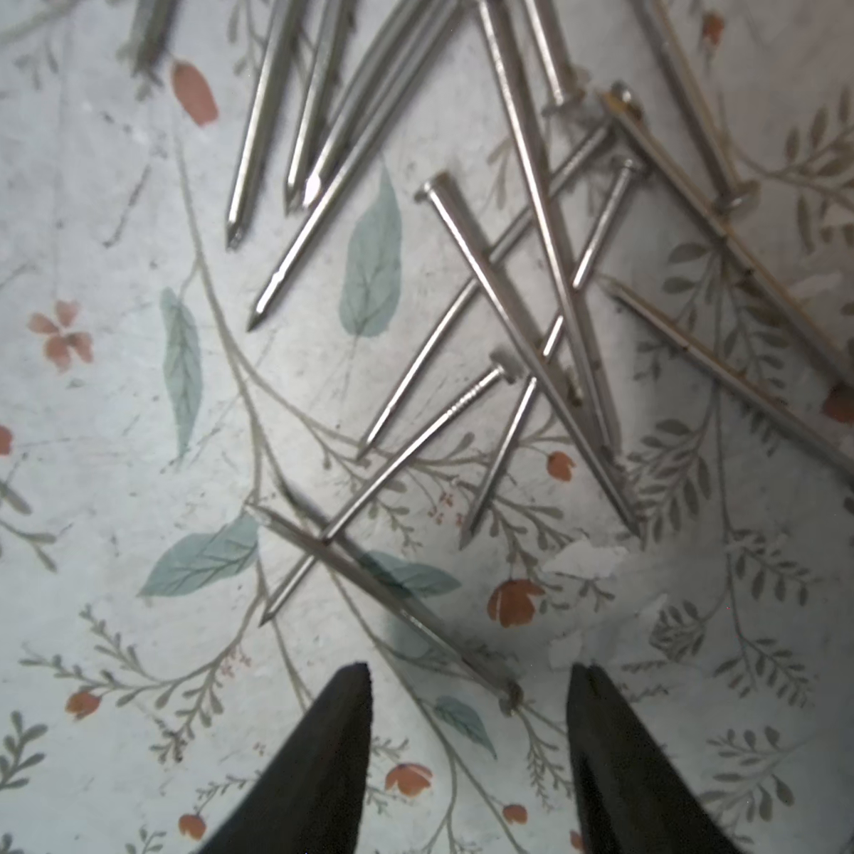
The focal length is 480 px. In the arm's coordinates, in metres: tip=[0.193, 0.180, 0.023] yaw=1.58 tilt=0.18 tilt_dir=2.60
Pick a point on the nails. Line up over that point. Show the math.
Nails: pixel (534, 354)
Where the gripper would land: (473, 625)
Gap right in the picture ≈ 0.012 m
Gap up in the picture ≈ 0.061 m
Picture right, in the arm's axes = (cos(yaw), sin(yaw)) = (cos(1.58), sin(1.58)) = (-0.009, 1.000)
Picture up, in the arm's axes = (-sin(yaw), cos(yaw)) = (-1.000, -0.009)
Move = gap right × picture right + gap up × picture up = 0.012 × (-0.009, 1.000) + 0.061 × (-1.000, -0.009) = (-0.061, 0.011) m
Target = tip + move = (0.193, 0.180) + (-0.061, 0.011) = (0.132, 0.191) m
Length of the move = √((-0.061)² + 0.011²) = 0.062 m
Lined up already (within 0.02 m)? 0.062 ≥ 0.02, so no
